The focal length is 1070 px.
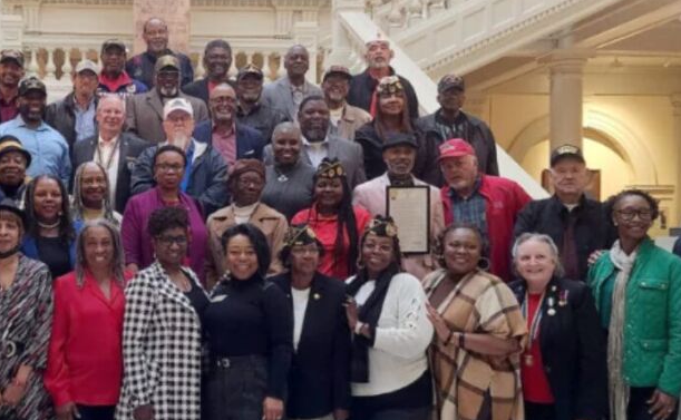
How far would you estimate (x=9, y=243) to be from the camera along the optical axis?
5.36 meters

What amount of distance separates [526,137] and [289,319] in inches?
638

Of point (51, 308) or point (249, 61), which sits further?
point (249, 61)

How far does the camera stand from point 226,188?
7.00m

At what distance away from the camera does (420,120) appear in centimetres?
793

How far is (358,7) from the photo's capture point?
1382 cm

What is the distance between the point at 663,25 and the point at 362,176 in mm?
10039

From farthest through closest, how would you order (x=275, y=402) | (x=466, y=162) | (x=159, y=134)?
(x=159, y=134), (x=466, y=162), (x=275, y=402)

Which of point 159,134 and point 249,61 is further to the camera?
point 249,61

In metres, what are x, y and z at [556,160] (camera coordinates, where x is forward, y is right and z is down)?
(6.38, 1.26, -0.28)

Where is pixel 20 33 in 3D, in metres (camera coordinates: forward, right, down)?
(14.06, -4.25, -2.35)

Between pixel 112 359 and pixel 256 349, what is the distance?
2.47 feet

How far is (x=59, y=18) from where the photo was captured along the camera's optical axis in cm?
1508

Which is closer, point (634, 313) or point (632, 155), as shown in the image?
point (634, 313)

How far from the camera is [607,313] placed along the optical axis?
590 cm

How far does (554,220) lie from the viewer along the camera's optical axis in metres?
6.39

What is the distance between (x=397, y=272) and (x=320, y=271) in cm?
66

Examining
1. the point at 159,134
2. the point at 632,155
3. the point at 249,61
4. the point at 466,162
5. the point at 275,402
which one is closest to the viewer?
the point at 275,402

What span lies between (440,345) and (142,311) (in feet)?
5.26

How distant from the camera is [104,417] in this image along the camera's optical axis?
544 cm

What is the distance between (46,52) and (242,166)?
7.09 metres

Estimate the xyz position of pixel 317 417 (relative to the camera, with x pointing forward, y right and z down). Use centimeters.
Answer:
(552, -12, 108)

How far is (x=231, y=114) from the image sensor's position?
7.65m
